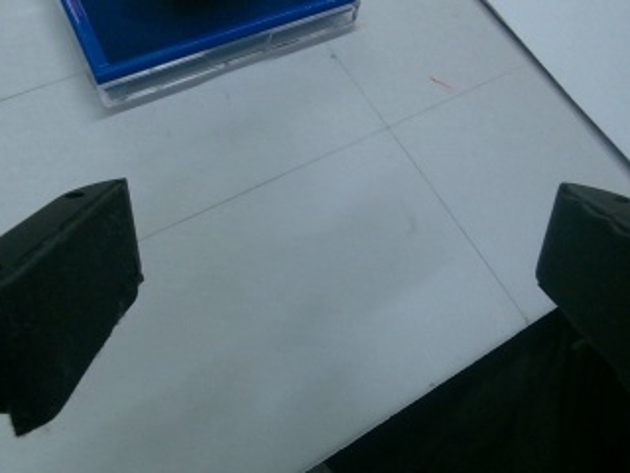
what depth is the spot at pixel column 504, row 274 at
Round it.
Roughly 18 cm.

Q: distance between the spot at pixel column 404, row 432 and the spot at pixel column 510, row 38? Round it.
Roughly 21 cm.

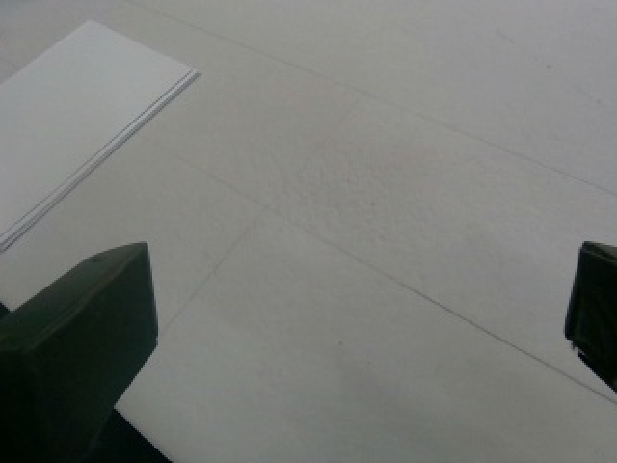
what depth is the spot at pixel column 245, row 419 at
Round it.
Roughly 16 cm.

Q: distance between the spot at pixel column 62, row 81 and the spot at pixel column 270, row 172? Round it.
Roughly 16 cm.

